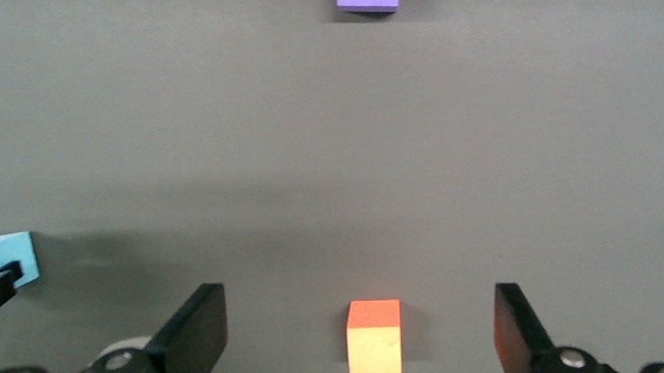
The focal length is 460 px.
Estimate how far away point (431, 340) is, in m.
0.581
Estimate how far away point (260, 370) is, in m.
0.591
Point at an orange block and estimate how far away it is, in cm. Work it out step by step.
Position in the image: (374, 326)
Opposite edges: (348, 338), (400, 338)
Size in the image = 400 − 348 = 52 px
Actual size ≈ 6.0 cm
Distance = focal length × actual size / size in the image = 460 × 6.0 / 52 = 53.1 cm
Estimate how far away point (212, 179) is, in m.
0.547
